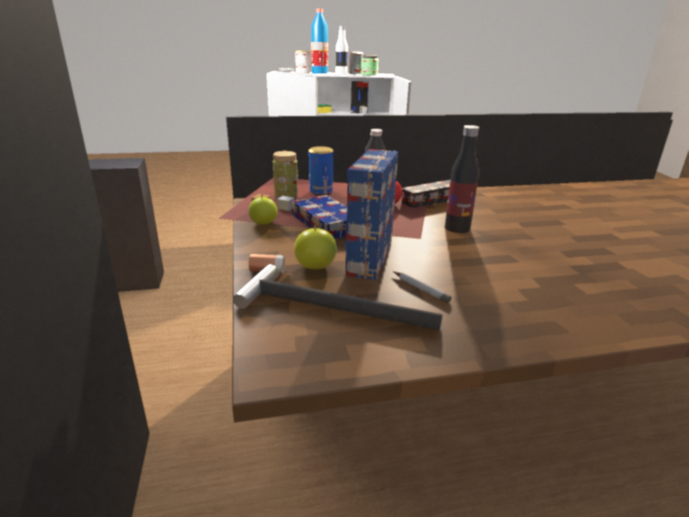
Query: Which has the larger depth value, the spot at (443, 454) or the can located at (320, 171)?
Result: spot at (443, 454)
Query: Which has the larger depth value, the jar located at (285, 174) or the hammer located at (332, 301)?
Result: jar
Query: Which has the larger depth value, the spot at (83, 302) or the battery located at (265, 261)?
Result: spot at (83, 302)
Query: Which has the larger depth value, the spot at (459, 184) or the spot at (233, 468)?
Result: spot at (233, 468)
